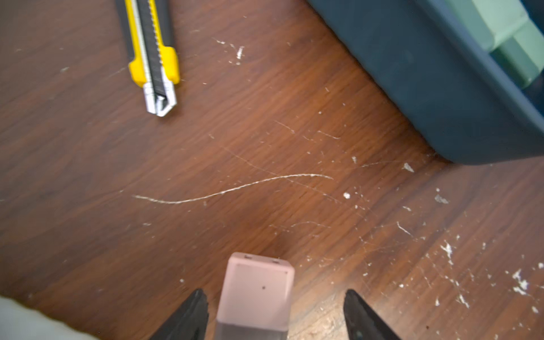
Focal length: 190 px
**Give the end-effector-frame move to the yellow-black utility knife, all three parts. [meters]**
Head 0.081 metres to the left, 0.101 metres up and 0.089 metres forward.

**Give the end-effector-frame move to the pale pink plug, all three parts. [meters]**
Head 0.009 metres to the left, 0.010 metres down and 0.005 metres forward.

